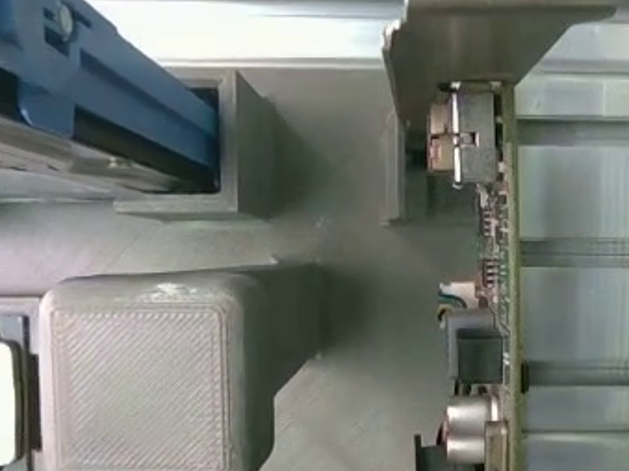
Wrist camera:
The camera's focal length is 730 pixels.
Input: What distance separates pixel (329, 12) from pixel (125, 130)? Report lengths in m. Return JSON.
Output: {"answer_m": 0.12}
Input: Could you tell me how far apart pixel (249, 190) and pixel (334, 280) really are? Report lengths in m. Return JSON.
Output: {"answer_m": 0.04}
Input: Depth reading at pixel (334, 280)? Report lengths in m. Return JSON.
Output: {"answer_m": 0.24}
Input: Which one is more in the foreground, pixel (271, 442) or pixel (125, 130)? Return JSON.
Output: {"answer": "pixel (271, 442)"}
Input: How far does pixel (338, 156) lie from the point of view of this shot? Report lengths in m. Return JSON.
Output: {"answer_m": 0.24}
Input: I'd like to know which is nearer the camera: pixel (249, 190) or pixel (329, 12). Return JSON.
Output: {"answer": "pixel (249, 190)"}
Input: Determine the distance from pixel (570, 147) to pixel (338, 156). Report lengths in m. Return JSON.
Output: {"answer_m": 0.08}
Input: i need the depth for pixel (570, 147)
Report lengths in m. Return JSON.
Output: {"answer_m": 0.23}
